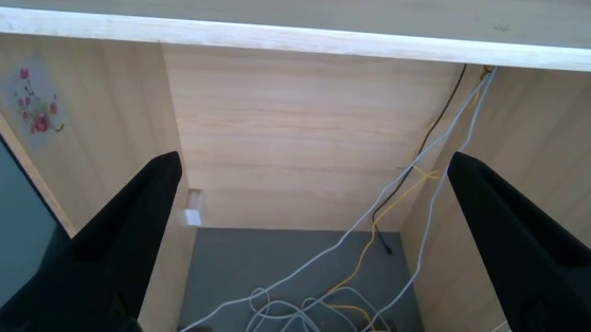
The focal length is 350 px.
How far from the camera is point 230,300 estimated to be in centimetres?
109.4

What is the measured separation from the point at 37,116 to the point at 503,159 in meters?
0.826

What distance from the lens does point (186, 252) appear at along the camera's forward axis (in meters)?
1.105

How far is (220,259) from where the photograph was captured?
1.183 metres

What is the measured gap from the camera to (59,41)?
0.400m

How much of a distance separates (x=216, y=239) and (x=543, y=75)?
39.79 inches

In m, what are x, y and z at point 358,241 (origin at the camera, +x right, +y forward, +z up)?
(0.227, 1.257, -0.268)

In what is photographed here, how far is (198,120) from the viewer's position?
91.3 cm

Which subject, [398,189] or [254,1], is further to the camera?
[398,189]

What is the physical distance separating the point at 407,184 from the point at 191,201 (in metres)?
0.662

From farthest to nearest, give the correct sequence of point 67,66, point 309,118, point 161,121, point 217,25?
point 309,118 > point 161,121 > point 67,66 > point 217,25

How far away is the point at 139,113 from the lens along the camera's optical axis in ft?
2.140

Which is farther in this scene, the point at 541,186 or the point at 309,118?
the point at 309,118

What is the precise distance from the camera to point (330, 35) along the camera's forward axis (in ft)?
0.776

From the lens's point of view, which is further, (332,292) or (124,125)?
(332,292)

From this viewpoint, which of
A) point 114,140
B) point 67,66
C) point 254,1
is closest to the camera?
point 254,1

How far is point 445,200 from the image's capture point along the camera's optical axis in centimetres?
99.9

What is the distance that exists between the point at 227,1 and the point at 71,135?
27.7cm

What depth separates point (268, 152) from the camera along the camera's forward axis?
39.57 inches

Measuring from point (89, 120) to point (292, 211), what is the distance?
0.805m

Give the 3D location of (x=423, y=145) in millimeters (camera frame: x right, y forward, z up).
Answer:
(362, 1008, 57)

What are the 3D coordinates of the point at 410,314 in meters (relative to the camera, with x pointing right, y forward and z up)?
(0.363, 1.111, -0.467)

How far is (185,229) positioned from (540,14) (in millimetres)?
984
